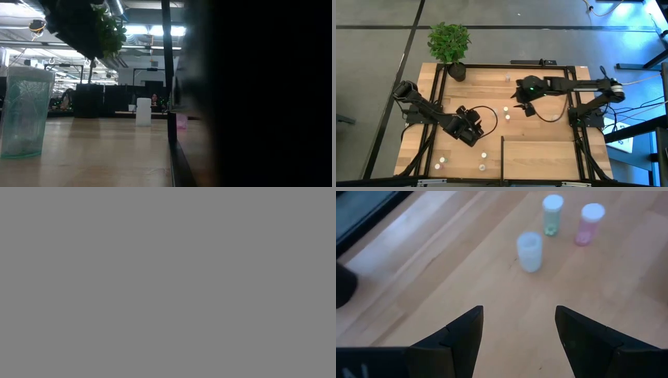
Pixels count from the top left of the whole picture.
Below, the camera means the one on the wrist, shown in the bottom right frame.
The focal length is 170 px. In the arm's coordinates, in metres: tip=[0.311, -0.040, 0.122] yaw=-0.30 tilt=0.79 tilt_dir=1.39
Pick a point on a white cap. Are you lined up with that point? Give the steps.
White cap: at (553, 202)
Spot straight below the gripper: (523, 340)
Gap right in the image: about 0.050 m
Gap up in the image: about 0.169 m
Image right, in the arm's axes = (cos(yaw), sin(yaw)) = (cos(-0.30), sin(-0.30)) = (0.955, -0.296)
Image up, in the arm's axes = (-sin(yaw), cos(yaw)) = (0.296, 0.955)
Move = gap right * image right + gap up * image up = 0.050 * (0.955, -0.296) + 0.169 * (0.296, 0.955) = (0.098, 0.147) m
Goal = tip + move = (0.311, -0.040) + (0.098, 0.147) = (0.409, 0.107) m
Distance to move = sqrt(0.098^2 + 0.147^2) = 0.177 m
Lined up (within 0.02 m)? 0.177 >= 0.02, so no
